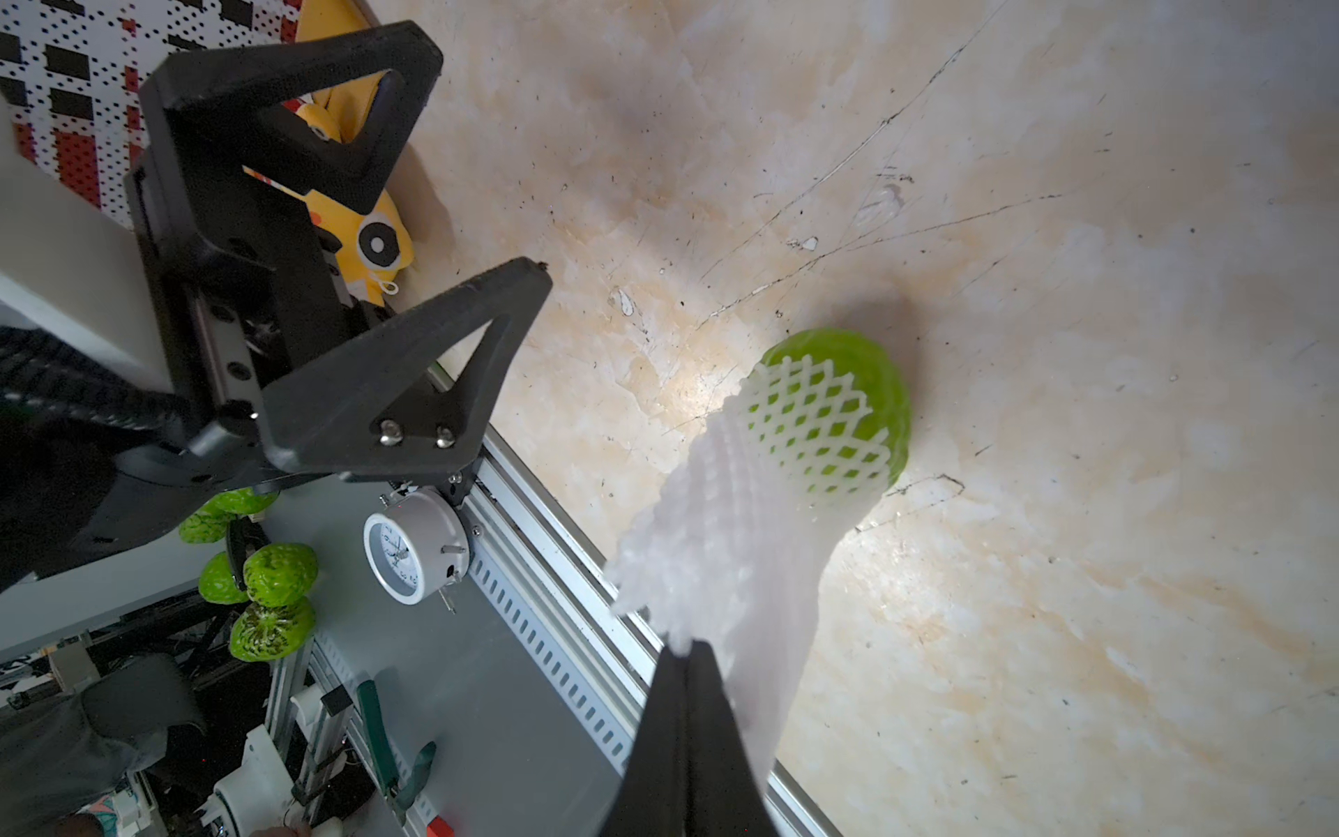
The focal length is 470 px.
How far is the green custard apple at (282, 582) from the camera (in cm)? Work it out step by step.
True span ≈ 7.0 cm
Opposite edges: (276, 544), (286, 604)
Span in pixels = √((286 - 276)² + (604 - 544)²) = 61 px
Depth = focal length × true span / span in pixels = 470 × 7.0 / 61 = 53.9 cm
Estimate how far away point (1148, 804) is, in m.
0.206
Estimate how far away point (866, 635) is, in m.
0.257
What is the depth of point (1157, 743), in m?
0.201
